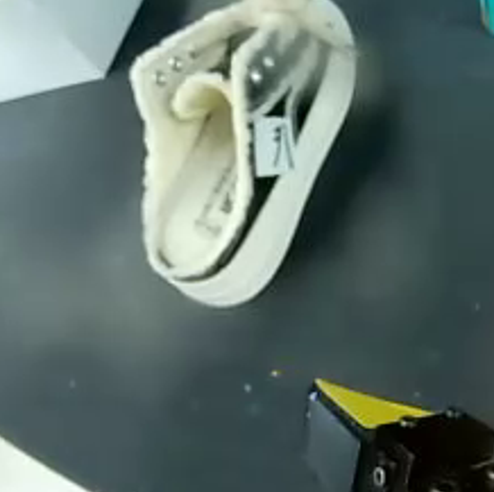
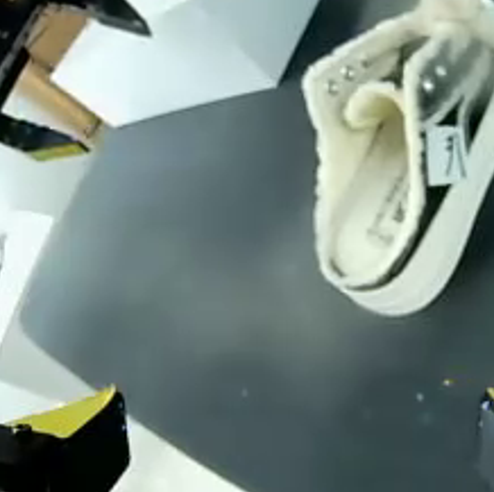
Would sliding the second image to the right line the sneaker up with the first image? no
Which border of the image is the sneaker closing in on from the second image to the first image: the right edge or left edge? left edge
